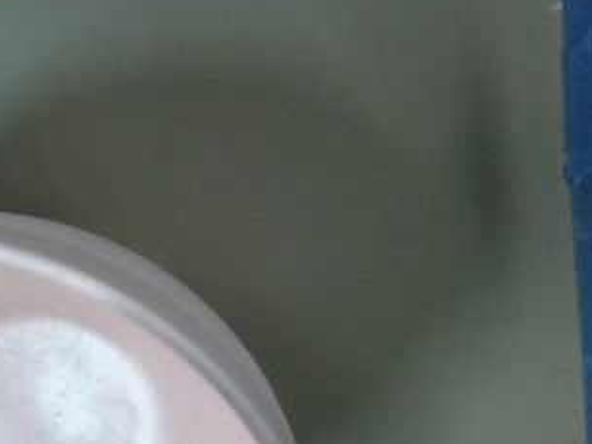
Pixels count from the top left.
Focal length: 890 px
What's the depth to pixel column 381, row 143?

17.7cm

camera to pixel column 391, row 270 distance pls

18.5cm

Is pixel column 218, row 18 less than 8cm out from the lens? (yes/no)

no

